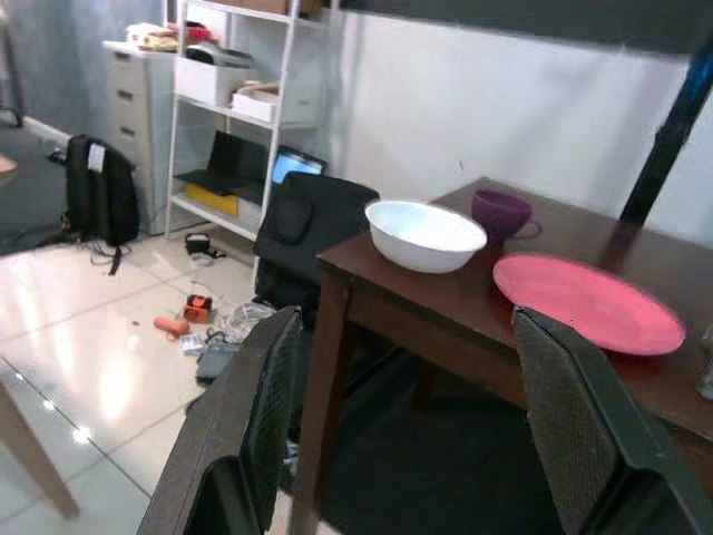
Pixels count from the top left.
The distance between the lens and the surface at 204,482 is 6 cm.
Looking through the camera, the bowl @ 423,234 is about 61 cm away.
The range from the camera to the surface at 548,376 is 9 cm.
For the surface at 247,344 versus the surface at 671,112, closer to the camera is the surface at 247,344.
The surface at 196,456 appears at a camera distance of 7 cm.
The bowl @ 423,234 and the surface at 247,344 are 53 cm apart.
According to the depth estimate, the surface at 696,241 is 111 cm from the camera.
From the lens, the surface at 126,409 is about 105 cm away.
